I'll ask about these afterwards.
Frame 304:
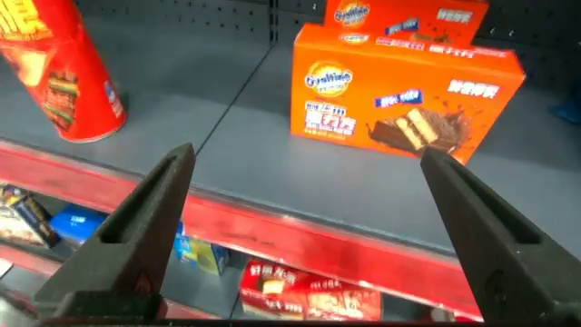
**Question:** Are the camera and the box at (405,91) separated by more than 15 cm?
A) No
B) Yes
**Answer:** B

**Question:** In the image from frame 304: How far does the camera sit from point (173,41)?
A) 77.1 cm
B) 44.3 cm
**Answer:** B

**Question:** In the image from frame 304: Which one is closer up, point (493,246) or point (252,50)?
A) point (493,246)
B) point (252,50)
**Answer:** A

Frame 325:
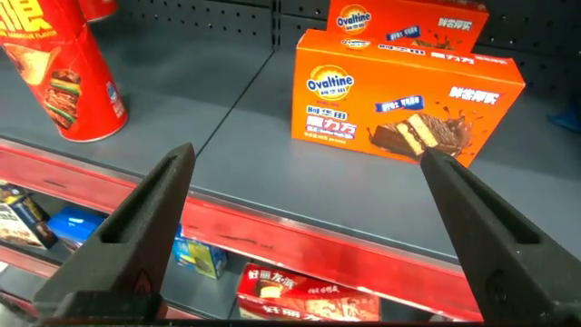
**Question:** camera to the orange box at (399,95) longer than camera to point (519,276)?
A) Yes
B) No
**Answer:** A

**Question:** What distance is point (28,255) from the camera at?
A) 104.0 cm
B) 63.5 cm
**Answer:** B

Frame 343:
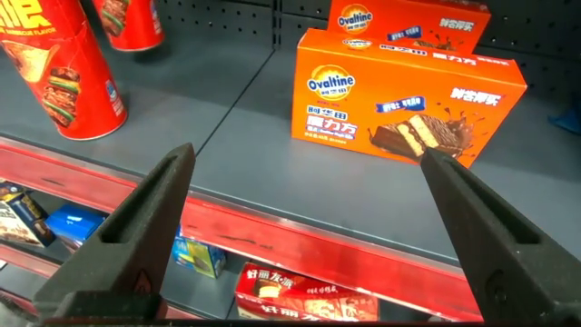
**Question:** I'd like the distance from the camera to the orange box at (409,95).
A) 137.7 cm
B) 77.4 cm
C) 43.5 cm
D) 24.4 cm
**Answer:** D

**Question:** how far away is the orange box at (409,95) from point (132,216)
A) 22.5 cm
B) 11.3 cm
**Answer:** A

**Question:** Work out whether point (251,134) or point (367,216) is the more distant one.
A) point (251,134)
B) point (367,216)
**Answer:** A

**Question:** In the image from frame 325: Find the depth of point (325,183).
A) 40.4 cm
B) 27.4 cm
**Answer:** B

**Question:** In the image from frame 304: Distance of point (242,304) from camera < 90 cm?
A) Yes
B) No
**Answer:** A

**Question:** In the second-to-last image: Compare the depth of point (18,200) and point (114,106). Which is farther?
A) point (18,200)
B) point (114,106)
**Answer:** A

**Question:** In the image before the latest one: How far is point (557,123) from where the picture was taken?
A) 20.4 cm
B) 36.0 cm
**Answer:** B

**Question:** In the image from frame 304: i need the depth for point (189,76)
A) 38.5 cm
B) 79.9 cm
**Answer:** A

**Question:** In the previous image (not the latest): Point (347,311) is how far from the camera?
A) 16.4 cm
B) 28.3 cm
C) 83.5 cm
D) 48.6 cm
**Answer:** D

